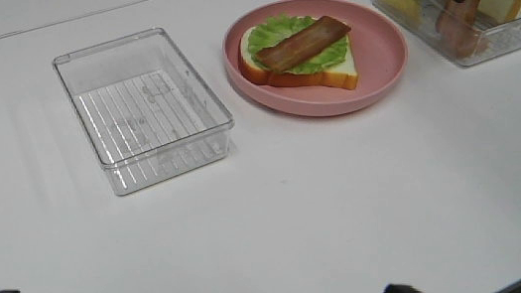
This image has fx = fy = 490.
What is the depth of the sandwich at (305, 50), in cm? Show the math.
Physical span: about 12.8 cm
Opposite edges: (239, 49), (352, 52)
Span in pixels = sqrt((352 - 239)^2 + (52 - 49)^2) = 113 px
Distance from the camera = focal length * physical span / span in pixels = 490 * 12.8 / 113 = 55.5 cm
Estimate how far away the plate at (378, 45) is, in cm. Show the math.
Physical span: about 20.5 cm
Opposite edges: (224, 57), (407, 57)
Span in pixels = 407 - 224 = 183 px
Distance from the camera = focal length * physical span / span in pixels = 490 * 20.5 / 183 = 54.9 cm
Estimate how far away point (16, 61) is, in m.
0.627
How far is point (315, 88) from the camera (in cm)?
55.9
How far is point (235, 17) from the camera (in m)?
0.675
